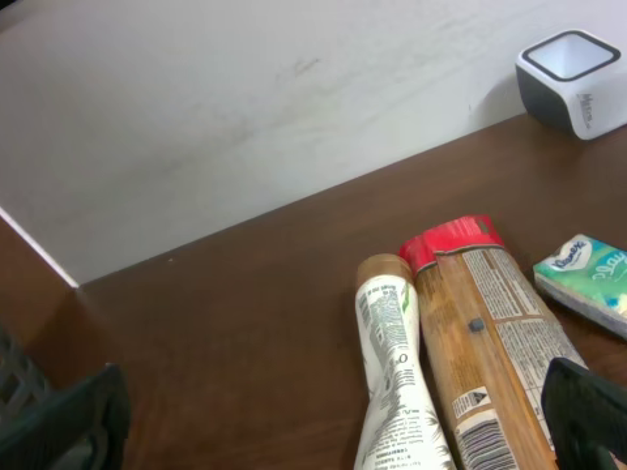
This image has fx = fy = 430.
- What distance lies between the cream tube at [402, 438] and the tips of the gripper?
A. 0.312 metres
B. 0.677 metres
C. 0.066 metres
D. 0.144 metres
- D.
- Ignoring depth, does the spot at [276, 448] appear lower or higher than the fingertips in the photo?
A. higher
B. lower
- B.
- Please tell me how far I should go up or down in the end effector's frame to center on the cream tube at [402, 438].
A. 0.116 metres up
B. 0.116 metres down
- B.
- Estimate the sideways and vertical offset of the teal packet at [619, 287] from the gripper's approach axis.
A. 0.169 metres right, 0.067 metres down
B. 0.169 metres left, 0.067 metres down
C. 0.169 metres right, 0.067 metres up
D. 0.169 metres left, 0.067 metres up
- A.
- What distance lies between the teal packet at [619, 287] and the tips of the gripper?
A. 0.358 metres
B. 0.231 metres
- B.
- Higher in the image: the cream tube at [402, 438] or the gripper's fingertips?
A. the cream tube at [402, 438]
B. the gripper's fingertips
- B.
